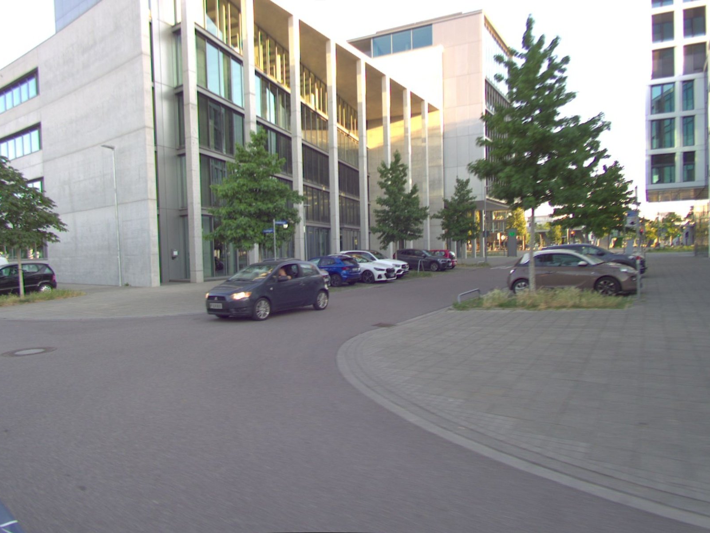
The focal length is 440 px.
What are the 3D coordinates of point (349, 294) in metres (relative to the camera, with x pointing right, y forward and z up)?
(-0.27, 18.18, -1.13)

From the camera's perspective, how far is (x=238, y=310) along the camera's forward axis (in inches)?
424

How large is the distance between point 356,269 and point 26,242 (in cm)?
1404

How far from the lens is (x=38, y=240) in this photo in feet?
56.1

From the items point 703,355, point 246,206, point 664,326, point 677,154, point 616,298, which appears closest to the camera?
point 703,355

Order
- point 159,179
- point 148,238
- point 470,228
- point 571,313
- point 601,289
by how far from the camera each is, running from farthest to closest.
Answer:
point 470,228 > point 159,179 > point 148,238 > point 601,289 > point 571,313

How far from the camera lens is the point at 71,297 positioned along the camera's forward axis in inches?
711

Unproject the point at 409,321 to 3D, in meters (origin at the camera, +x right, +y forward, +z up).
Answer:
(1.33, 11.17, -1.34)

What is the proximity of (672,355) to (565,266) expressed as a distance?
825 centimetres

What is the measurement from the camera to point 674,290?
13.8 metres

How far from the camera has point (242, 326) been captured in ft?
33.1

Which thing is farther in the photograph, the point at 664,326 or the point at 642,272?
the point at 642,272

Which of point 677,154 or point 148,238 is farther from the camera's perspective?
point 677,154

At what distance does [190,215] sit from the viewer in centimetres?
2344

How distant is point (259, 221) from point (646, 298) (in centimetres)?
1300

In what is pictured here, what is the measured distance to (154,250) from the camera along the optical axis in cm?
2131

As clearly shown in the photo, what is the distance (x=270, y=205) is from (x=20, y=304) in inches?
413

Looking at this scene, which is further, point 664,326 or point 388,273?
point 388,273

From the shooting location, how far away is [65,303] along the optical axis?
16.4 meters

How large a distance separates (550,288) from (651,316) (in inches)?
202

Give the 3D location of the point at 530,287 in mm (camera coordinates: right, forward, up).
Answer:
(5533, 14470, -651)

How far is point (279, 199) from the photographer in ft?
58.5

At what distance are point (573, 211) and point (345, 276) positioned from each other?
11.7 metres
